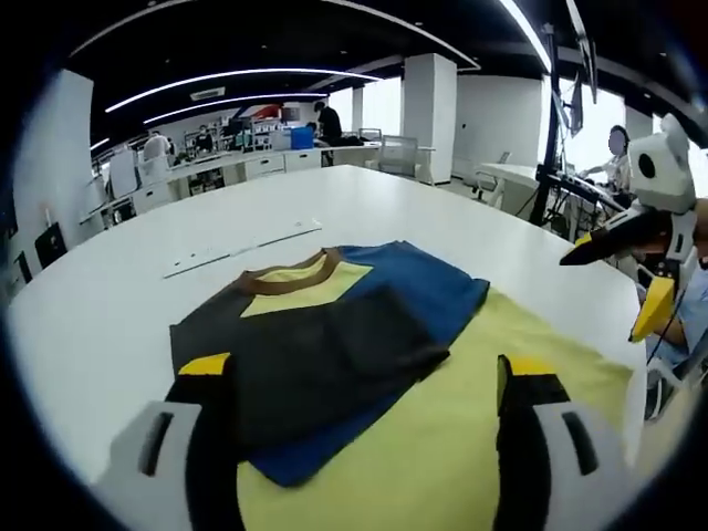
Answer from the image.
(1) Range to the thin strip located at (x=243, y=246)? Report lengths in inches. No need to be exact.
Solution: 14 inches
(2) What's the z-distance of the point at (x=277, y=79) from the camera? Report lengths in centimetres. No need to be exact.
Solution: 459 centimetres
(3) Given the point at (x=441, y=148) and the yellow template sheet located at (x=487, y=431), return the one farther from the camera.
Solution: The point at (x=441, y=148)
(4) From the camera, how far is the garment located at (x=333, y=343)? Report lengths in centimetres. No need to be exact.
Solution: 19 centimetres
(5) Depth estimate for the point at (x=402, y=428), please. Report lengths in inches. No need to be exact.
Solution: 5 inches
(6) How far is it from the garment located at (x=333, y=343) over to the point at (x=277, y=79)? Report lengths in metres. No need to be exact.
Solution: 7.04 metres
